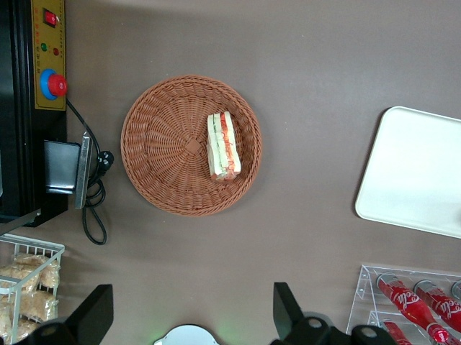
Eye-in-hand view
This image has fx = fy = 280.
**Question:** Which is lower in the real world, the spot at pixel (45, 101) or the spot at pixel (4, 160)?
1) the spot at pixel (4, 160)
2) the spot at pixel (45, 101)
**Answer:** 2

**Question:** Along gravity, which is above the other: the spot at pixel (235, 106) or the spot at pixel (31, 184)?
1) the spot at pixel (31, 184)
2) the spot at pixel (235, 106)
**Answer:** 1

